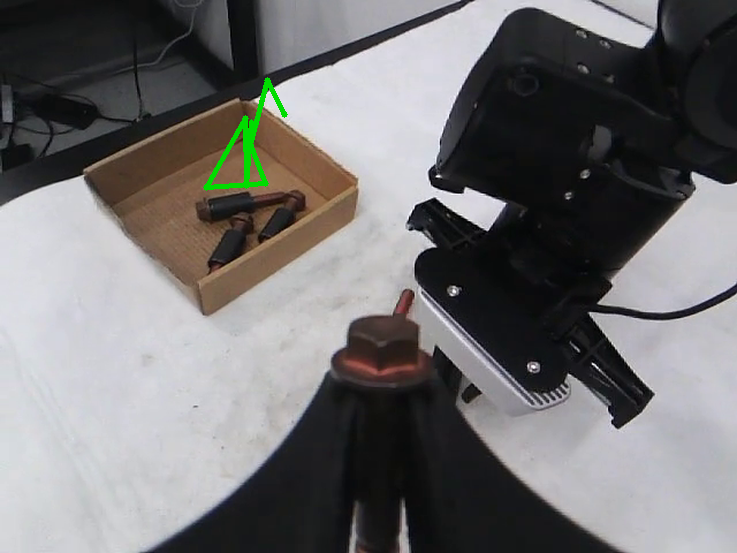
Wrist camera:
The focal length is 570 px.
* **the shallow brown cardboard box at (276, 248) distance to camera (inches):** 17
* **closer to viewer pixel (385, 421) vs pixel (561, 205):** pixel (385, 421)
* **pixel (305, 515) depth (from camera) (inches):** 3
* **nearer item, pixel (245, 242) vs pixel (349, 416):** pixel (349, 416)
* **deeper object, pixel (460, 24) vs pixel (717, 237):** pixel (460, 24)
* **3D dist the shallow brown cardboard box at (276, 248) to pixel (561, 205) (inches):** 10
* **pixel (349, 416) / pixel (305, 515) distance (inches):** 1
